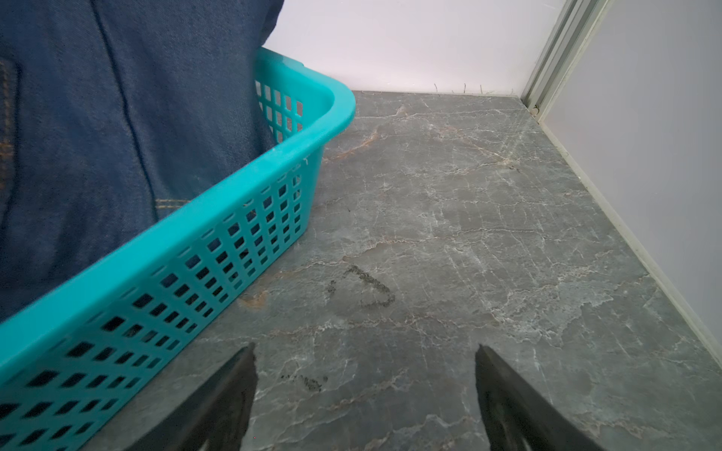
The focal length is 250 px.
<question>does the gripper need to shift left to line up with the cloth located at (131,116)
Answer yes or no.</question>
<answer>yes</answer>
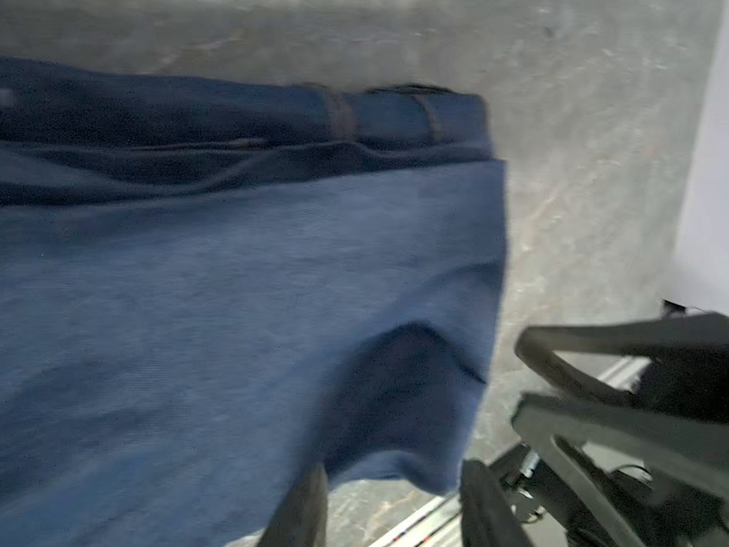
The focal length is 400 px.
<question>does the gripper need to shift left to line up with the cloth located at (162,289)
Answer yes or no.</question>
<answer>yes</answer>
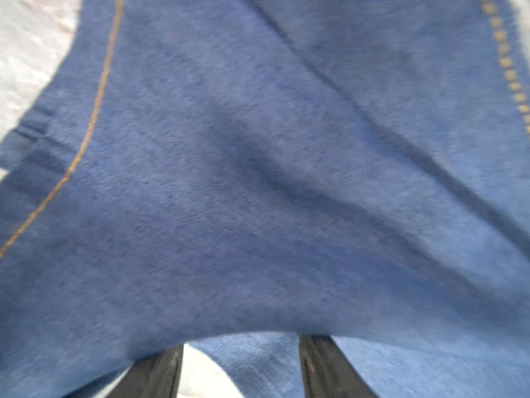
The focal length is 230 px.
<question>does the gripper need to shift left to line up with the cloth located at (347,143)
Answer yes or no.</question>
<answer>no</answer>
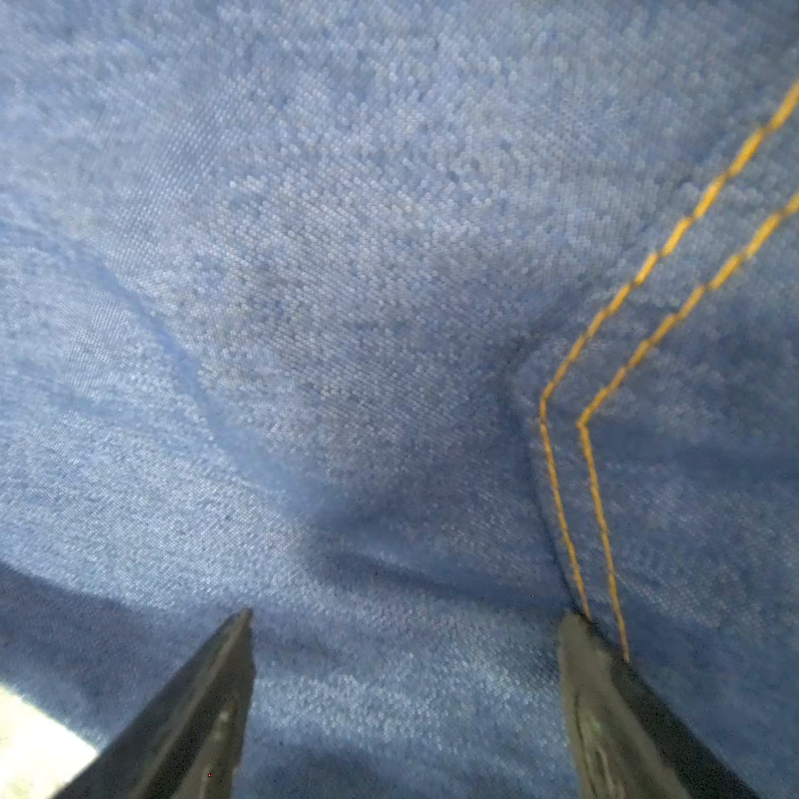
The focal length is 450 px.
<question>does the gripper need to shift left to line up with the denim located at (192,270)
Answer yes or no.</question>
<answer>yes</answer>
